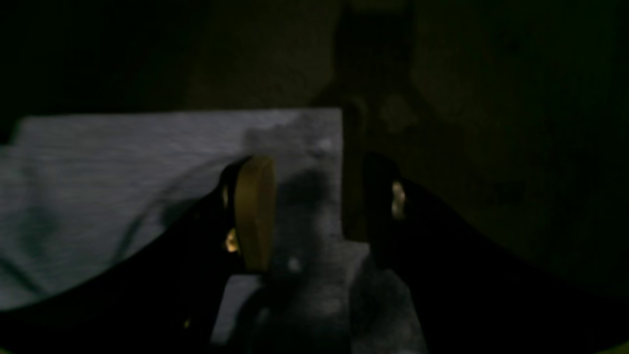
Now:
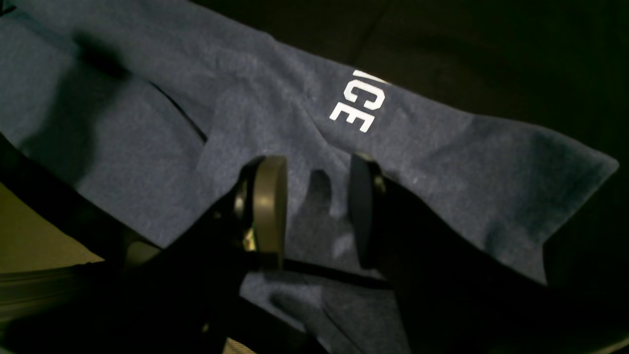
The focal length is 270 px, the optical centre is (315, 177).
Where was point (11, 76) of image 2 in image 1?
out of view
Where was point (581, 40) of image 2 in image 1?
[577, 20]
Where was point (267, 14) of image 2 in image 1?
out of view
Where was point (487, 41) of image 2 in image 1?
[397, 56]
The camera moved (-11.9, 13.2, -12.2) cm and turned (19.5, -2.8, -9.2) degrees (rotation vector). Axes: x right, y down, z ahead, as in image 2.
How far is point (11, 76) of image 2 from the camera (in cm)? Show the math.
Same point in image 1: out of view, so can't triangulate
Depth ≈ 24.5 cm
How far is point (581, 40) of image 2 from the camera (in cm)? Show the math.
Same point in image 1: (577, 20)
Lens distortion: small
Corrected for the turn = (577, 20) rotated by (-19.5, 2.8, 9.2) degrees = (588, 162)
Parallax in y = 162 - 40 = 122 px
Pixels from centre = 162 - 177 = -15 px
Depth = (focal length × move down - pixels from centre × move ahead) / parallax = (270 × 13.2 - (-15) × (-12.2)) / 122 = (3564 - 183) / 122 = 3381 / 122 = 27.7 cm
